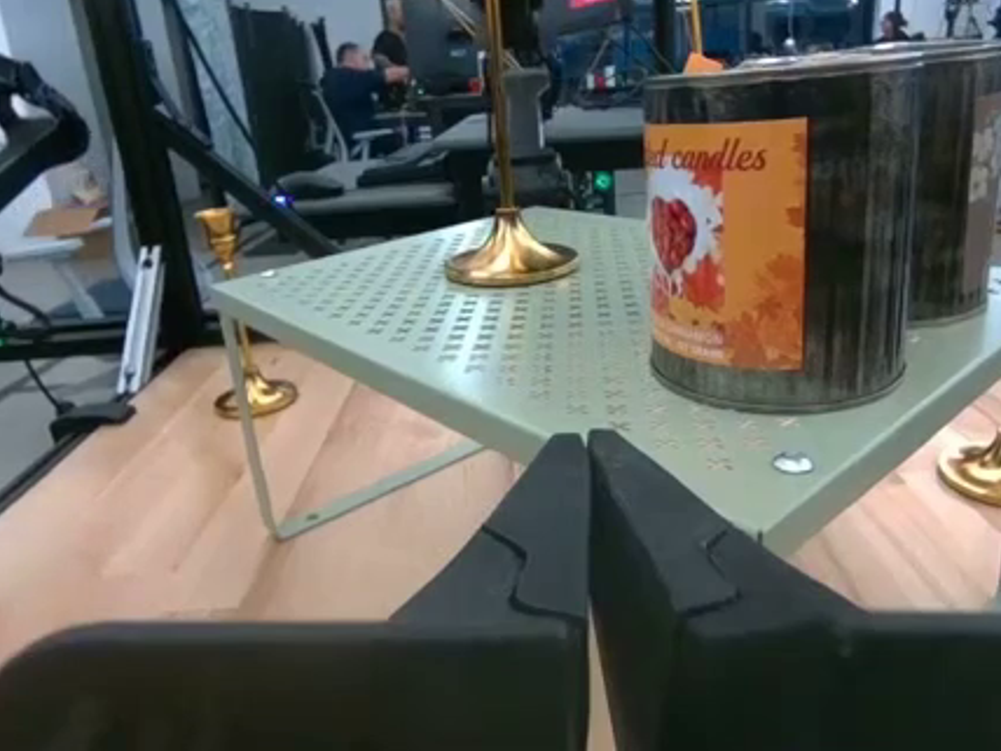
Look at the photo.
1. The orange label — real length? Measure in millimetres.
63 mm
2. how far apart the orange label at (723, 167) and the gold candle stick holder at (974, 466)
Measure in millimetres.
346 mm
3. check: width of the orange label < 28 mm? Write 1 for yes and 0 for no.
0
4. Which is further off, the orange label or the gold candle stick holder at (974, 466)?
the gold candle stick holder
